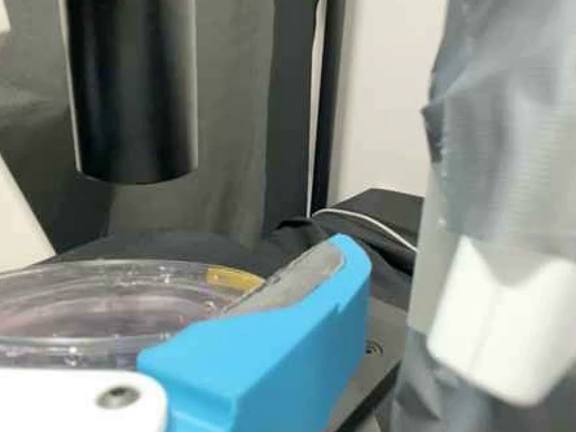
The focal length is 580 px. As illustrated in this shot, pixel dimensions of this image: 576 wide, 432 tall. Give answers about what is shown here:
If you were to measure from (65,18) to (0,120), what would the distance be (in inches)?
18.25

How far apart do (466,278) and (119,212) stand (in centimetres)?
68.4

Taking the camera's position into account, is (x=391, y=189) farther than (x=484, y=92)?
Yes

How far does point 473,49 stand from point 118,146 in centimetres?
12.6

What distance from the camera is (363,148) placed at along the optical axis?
921 mm

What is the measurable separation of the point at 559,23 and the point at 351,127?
0.842 metres

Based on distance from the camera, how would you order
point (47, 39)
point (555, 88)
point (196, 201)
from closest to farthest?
point (555, 88) < point (47, 39) < point (196, 201)

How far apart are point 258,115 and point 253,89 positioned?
4.4cm

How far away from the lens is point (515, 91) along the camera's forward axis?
0.302 feet

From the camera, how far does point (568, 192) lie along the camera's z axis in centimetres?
8.9

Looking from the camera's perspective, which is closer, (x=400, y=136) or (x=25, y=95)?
(x=25, y=95)

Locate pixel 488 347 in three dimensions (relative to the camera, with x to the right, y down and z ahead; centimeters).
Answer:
(3.3, 2.1, 9.6)

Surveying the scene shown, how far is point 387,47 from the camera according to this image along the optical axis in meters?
0.847

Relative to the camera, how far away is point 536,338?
0.094 metres

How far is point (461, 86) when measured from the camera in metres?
0.104

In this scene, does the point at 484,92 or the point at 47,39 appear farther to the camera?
the point at 47,39

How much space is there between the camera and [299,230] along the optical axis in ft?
2.299

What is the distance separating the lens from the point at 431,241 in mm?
130

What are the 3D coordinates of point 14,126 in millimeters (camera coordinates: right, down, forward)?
(-279, -92, 603)

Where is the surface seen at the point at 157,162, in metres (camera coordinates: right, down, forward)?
(-0.044, -0.018, 0.198)

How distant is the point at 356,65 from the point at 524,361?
83.0 centimetres

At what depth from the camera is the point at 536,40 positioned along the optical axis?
90mm

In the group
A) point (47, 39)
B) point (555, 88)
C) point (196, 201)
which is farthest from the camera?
point (196, 201)
